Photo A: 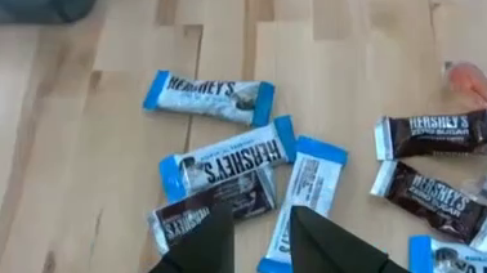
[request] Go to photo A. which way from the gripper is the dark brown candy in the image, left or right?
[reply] Right.
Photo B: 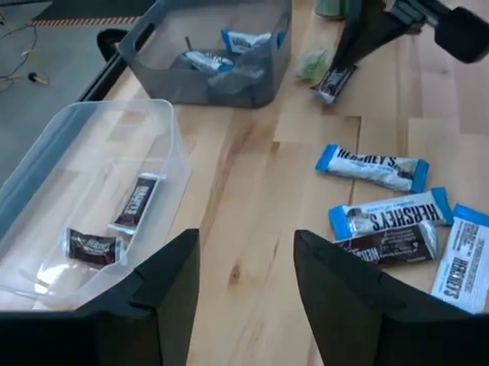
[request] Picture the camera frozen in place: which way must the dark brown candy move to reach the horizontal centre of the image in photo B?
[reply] Left.
